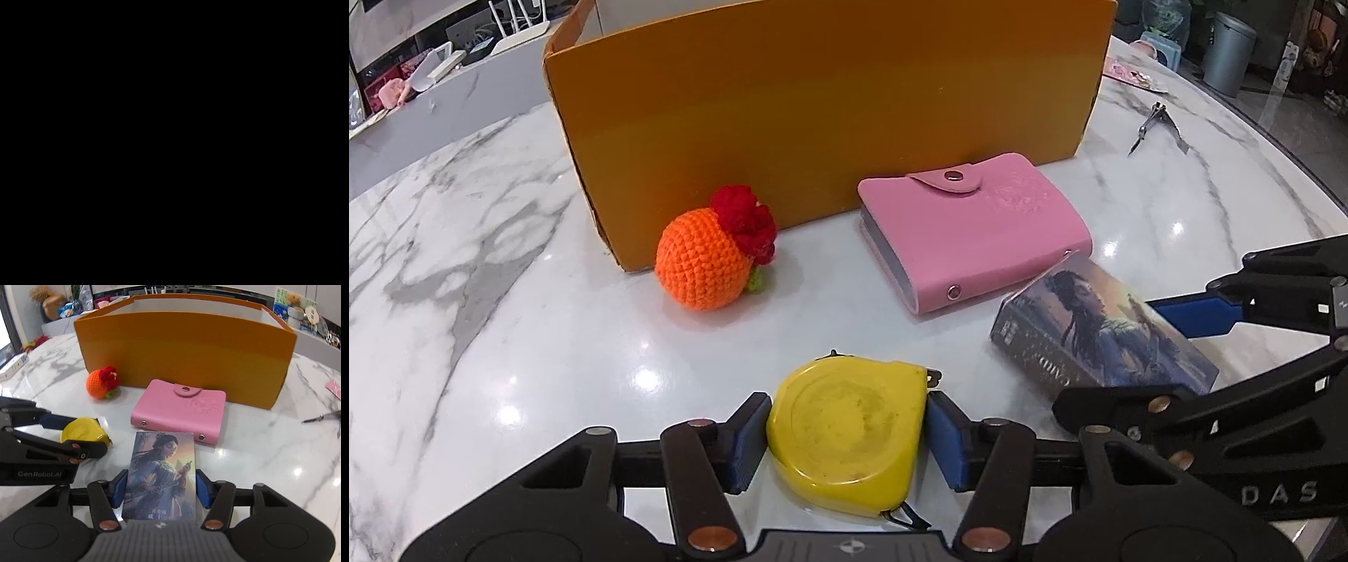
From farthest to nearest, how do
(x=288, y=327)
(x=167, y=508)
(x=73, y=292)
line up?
(x=73, y=292), (x=288, y=327), (x=167, y=508)

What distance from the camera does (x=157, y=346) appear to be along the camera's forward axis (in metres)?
0.208

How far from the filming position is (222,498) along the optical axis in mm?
78

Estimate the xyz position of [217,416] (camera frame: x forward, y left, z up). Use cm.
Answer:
(19.2, -5.2, 0.9)

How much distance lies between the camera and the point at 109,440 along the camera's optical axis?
0.627ft

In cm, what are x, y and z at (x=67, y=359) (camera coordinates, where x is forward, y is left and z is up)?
(38.1, 25.8, 16.7)

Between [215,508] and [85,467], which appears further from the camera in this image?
[85,467]

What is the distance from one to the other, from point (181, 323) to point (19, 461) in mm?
198

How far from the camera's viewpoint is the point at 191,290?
1.271 meters

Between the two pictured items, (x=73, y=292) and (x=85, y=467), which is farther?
(x=73, y=292)

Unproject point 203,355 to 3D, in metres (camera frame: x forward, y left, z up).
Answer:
(0.202, -0.039, 0.081)

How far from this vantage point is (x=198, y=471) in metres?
0.130

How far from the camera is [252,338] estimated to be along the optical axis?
16.6cm

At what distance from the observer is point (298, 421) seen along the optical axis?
0.695 ft

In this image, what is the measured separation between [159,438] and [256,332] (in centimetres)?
15.2

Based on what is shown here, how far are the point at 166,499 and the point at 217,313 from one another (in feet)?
1.227

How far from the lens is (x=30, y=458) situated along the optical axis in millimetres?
93

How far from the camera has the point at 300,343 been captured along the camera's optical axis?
1014 millimetres

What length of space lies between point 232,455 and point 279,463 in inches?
2.32

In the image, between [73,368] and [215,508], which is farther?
[73,368]

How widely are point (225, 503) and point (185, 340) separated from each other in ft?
0.590

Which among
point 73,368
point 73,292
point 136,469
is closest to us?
point 136,469

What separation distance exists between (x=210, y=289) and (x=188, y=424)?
1.643 metres
